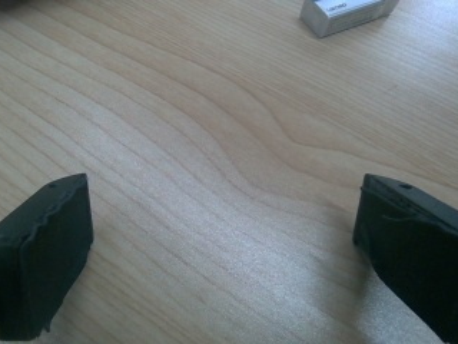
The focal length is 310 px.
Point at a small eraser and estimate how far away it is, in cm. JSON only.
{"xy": [329, 16], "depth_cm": 13.4}
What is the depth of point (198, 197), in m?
0.11
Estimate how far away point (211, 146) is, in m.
0.12
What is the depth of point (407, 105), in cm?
12.5
